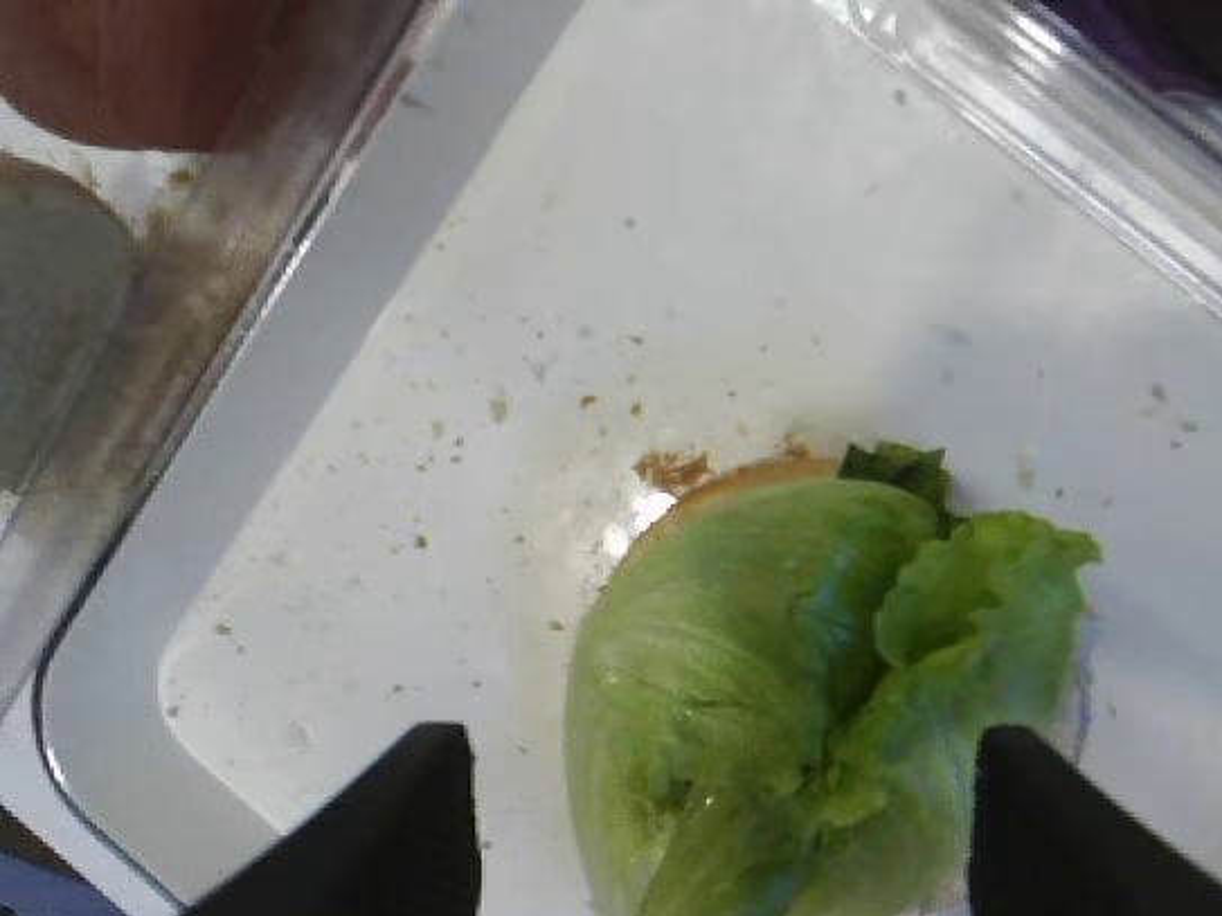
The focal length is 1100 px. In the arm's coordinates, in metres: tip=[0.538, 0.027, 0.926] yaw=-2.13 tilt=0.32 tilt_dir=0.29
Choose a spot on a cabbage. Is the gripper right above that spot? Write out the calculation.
Cabbage: at (797, 662)
Spot straight below the gripper: (806, 663)
Gap right in the picture ≈ -0.001 m
Gap up in the picture ≈ 0.000 m
Picture right, in the arm's axes = (cos(yaw), sin(yaw)) = (cos(-2.13), sin(-2.13)) = (-0.531, -0.848)
Picture up, in the arm's axes = (-sin(yaw), cos(yaw)) = (0.848, -0.531)
Move = gap right × picture right + gap up × picture up = -0.001 × (-0.531, -0.848) + 0.000 × (0.848, -0.531) = (0.001, 0.001) m
New position = tip + move = (0.538, 0.027) + (0.001, 0.001) = (0.539, 0.028) m
Distance to move = √(0.001² + 0.001²) = 0.001 m
Lined up (within 0.02 m)? 0.001 < 0.02, so yes
